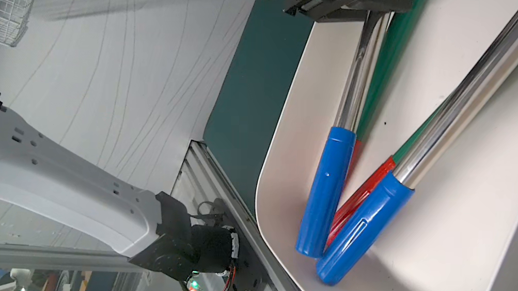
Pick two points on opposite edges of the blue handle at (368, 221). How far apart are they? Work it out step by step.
Real span ≈ 10.6 cm
Edge pixels: (322, 280), (400, 183)
Apparent span = √((400 − 322)² + (280 − 183)²) = 124 px
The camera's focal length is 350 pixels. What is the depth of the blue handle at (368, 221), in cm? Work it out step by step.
Depth = focal length × real span ÷ apparent span = 350 × 10.6 ÷ 124 = 29.9 cm
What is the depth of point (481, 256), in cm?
26.3
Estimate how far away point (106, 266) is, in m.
0.738
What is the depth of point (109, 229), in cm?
36.4
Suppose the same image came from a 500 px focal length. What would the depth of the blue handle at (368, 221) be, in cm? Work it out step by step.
Depth = focal length × real span ÷ apparent span = 500 × 10.6 ÷ 124 = 42.7 cm
